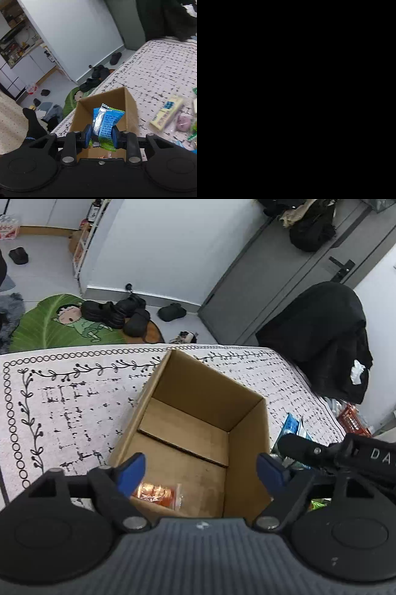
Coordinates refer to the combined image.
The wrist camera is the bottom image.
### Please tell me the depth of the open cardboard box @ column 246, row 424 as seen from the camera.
32.2 cm.

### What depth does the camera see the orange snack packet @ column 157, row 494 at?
22.7 cm.

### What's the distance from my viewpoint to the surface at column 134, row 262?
109.0 cm.

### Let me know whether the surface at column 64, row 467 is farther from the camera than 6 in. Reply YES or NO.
YES.

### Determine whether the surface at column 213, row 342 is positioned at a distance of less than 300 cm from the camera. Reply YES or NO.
YES.

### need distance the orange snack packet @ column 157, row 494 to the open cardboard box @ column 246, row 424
16.2 cm.

